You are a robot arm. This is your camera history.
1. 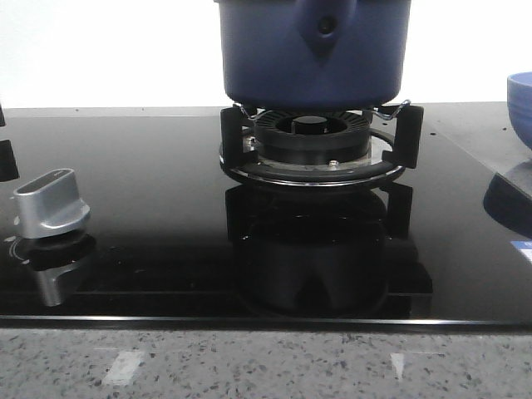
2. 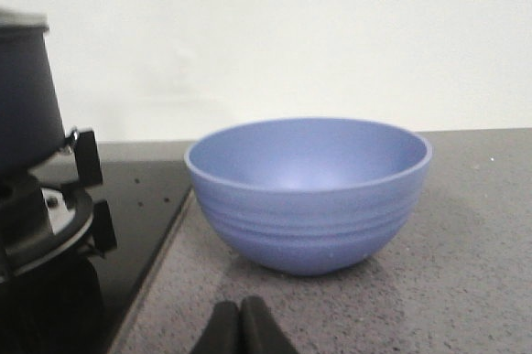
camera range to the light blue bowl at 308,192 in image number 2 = 21.5 centimetres
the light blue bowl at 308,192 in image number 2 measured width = 12.2 centimetres
